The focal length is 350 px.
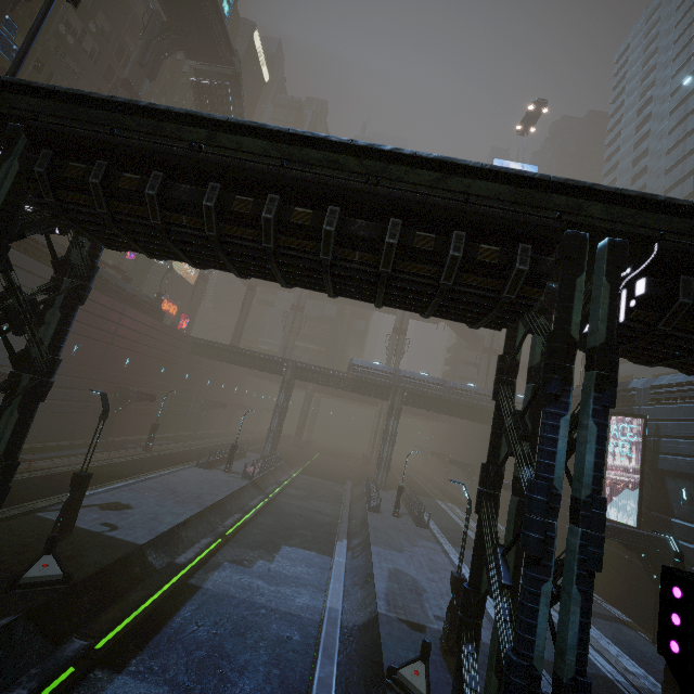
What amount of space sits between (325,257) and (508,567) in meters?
7.65

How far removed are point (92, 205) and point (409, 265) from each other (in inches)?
293

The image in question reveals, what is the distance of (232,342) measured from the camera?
48.6 metres

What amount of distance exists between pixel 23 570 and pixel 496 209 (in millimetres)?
16084

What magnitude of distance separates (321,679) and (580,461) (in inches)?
379

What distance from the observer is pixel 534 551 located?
20.6ft

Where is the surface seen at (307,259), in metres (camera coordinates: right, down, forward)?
(-0.91, -2.01, 7.98)

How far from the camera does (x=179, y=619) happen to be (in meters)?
12.1

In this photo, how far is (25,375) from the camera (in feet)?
32.7

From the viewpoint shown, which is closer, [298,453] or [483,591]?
[483,591]

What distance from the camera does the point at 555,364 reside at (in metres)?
6.97

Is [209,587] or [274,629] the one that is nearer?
[274,629]

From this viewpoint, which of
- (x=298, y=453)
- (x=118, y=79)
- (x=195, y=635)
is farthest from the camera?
(x=298, y=453)

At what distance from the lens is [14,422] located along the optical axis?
381 inches

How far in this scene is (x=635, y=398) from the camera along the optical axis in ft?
74.3

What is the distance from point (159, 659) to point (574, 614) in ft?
37.2

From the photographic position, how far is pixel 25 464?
802 inches

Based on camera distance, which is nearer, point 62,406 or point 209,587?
point 209,587

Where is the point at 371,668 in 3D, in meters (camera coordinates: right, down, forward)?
(0.78, 10.29, 11.11)

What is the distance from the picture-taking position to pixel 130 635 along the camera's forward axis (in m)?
10.9

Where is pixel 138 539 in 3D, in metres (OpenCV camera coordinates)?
(-8.89, 8.19, 14.77)

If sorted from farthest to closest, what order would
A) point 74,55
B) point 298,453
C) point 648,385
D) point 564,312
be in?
point 298,453 > point 74,55 > point 648,385 > point 564,312

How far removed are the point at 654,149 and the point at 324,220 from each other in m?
63.2
